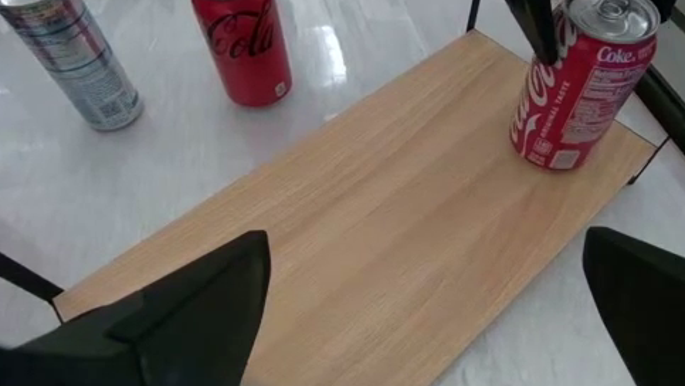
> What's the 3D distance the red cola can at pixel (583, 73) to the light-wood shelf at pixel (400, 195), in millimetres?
Around 147 millimetres
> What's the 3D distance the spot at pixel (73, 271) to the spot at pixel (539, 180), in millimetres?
Around 368 millimetres
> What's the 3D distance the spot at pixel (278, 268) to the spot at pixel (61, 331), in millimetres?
Around 251 millimetres
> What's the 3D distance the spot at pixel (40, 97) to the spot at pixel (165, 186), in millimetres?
Around 194 millimetres
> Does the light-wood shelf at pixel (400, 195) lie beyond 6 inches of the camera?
Yes
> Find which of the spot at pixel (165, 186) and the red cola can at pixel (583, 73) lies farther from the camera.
The spot at pixel (165, 186)
